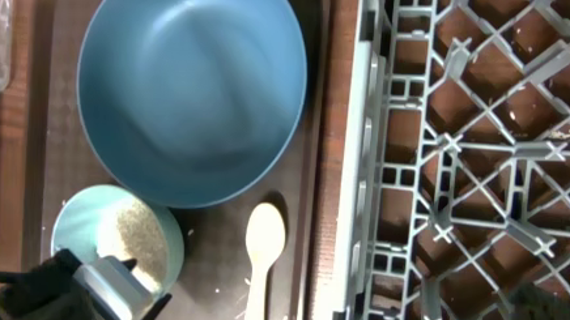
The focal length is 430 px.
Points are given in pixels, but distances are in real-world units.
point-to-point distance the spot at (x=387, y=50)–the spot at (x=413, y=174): 9.4 centimetres
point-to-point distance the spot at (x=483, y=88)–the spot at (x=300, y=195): 16.3 centimetres
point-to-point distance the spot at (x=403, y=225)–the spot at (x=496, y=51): 14.5 centimetres
